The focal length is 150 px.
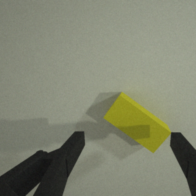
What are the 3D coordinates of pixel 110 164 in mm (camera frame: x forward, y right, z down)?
(213, 19, 91)

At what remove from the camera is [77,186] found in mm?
233

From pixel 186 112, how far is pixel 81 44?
152mm

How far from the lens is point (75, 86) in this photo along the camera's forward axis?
0.662 ft

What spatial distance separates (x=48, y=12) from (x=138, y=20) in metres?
0.104

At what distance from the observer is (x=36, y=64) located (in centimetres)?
20.8

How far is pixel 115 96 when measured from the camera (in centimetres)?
19.2

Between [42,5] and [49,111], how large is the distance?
0.126 meters

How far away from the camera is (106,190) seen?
22.4 centimetres

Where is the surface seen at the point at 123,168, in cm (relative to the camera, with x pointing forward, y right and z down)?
(21.1, 3.5, 9.8)

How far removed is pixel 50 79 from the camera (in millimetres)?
208

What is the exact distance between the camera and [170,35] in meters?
0.162

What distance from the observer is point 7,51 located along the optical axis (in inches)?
8.39

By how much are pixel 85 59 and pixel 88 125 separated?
8.5 centimetres

